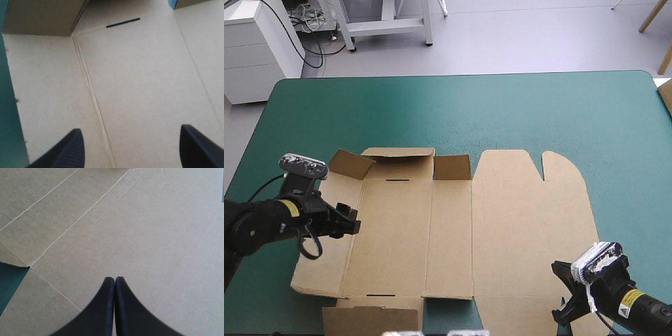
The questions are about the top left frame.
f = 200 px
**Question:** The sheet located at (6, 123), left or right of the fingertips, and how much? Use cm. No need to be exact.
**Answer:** 18 left

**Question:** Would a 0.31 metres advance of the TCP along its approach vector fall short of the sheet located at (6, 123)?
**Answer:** No.

